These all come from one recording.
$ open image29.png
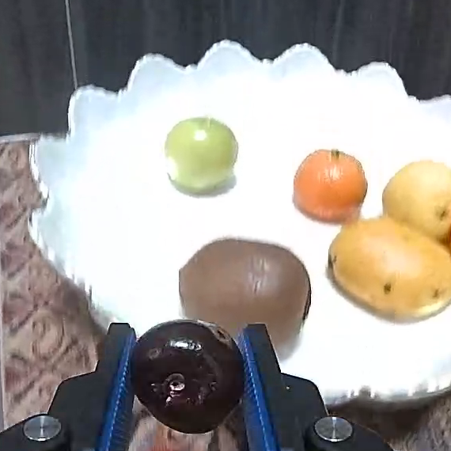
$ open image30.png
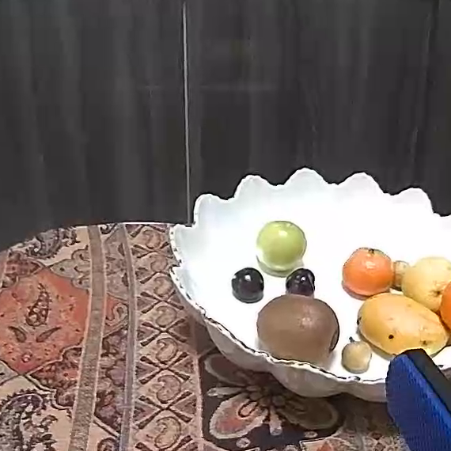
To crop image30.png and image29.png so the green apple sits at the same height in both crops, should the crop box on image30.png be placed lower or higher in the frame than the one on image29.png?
Lower.

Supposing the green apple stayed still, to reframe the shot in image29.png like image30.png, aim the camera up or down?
Up.

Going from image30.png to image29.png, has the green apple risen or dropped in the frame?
Risen.

